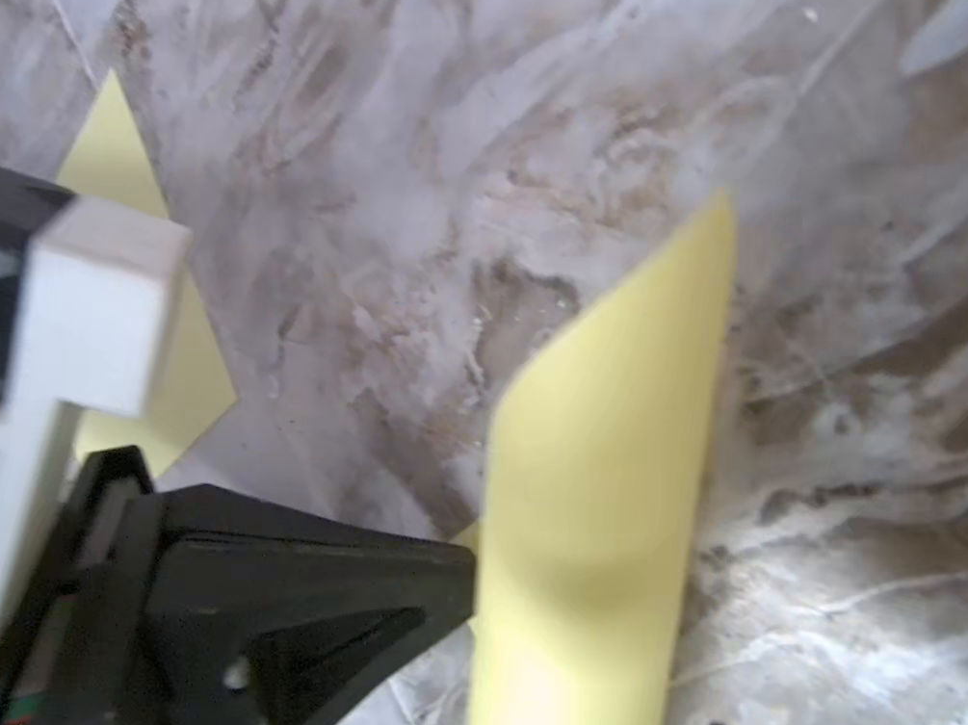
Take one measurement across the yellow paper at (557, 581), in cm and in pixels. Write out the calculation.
Real span ≈ 4.3 cm
Opposite edges: (477, 569), (680, 600)
Span in the image = √((680 − 477)² + (600 − 569)²) = 205 px
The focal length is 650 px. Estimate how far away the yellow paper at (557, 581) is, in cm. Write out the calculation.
Distance = focal length × real span / span in the image = 650 × 4.3 / 205 = 13.6 cm
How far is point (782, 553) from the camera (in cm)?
13.9
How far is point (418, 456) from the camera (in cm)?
19.6
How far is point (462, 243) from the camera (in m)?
0.177
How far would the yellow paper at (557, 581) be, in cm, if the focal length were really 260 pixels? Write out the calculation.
Distance = focal length × real span / span in the image = 260 × 4.3 / 205 = 5.5 cm
